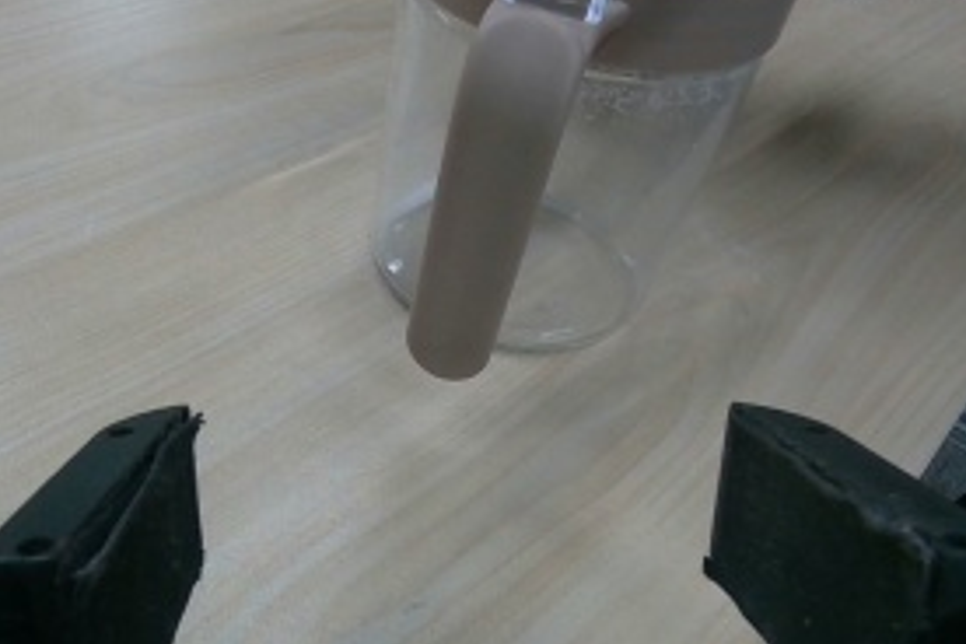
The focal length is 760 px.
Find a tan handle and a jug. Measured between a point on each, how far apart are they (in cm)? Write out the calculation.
Tan handle: pixel (537, 43), depth ≈ 11.6 cm
Jug: pixel (572, 75), depth ≈ 11.8 cm
Gap across the image ≈ 0.7 cm
Depth gap = 11.8 − 11.6 = 0.2 cm
Total distance = √(gap across the image² + depth gap²) = √(0.7² + 0.2²) = 0.7 cm
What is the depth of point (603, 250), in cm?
17.5
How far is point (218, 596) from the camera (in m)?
0.145
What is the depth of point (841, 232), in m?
0.255
